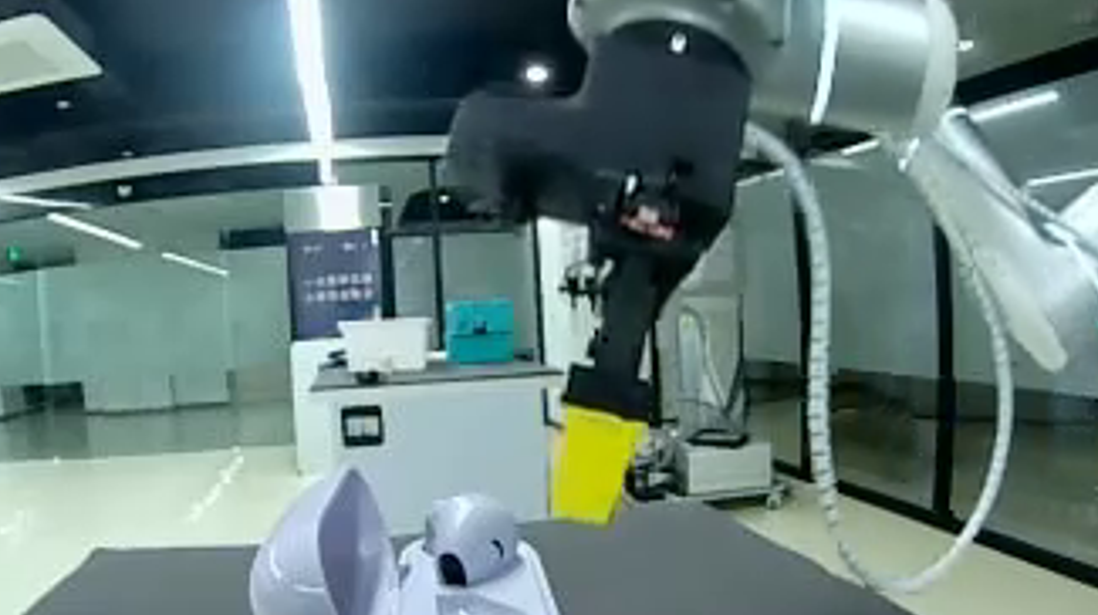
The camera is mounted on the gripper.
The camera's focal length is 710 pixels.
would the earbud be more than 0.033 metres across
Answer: No
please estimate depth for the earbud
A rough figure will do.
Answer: Approx. 0.11 metres
